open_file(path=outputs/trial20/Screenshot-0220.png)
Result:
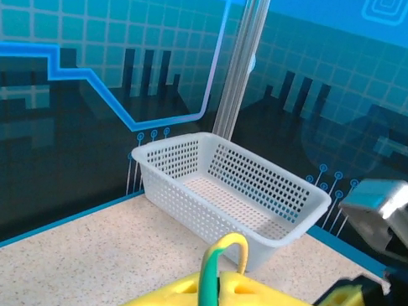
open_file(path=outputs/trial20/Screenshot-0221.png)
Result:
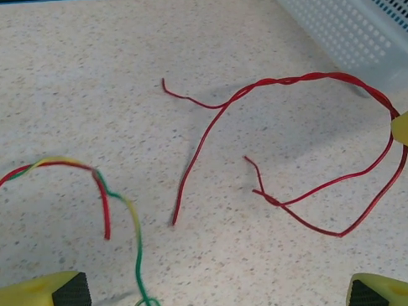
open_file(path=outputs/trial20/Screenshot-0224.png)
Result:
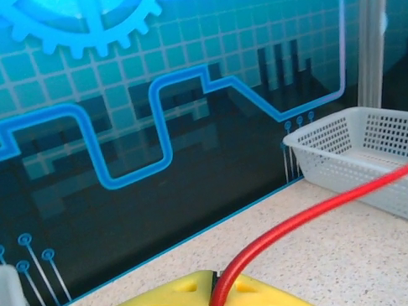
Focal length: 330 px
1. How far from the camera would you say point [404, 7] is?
69.4 cm
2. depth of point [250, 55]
62.1 cm
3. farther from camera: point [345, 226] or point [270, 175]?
point [270, 175]
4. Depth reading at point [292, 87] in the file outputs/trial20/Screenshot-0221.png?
44.5 cm
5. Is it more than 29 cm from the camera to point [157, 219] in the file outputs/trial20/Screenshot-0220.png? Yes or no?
yes
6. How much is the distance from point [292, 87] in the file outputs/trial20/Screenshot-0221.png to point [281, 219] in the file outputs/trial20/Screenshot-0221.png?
20.2 cm
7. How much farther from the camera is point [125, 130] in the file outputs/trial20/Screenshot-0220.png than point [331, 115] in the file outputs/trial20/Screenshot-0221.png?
19.8 cm
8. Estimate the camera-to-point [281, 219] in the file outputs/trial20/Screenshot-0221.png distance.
32.2 cm
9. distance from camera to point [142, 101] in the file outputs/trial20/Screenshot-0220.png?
62.9 cm
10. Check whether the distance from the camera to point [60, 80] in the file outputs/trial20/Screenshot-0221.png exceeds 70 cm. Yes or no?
no
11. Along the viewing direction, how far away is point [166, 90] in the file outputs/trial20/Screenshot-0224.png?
54.5 cm
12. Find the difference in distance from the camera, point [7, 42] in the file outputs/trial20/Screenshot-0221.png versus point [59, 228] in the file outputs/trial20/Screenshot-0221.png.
11.3 cm
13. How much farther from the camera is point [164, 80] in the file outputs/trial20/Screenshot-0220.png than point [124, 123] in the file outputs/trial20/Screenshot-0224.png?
13.1 cm
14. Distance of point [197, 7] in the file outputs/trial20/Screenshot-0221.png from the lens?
50.9 cm
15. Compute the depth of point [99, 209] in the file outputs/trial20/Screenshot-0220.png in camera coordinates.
63.7 cm
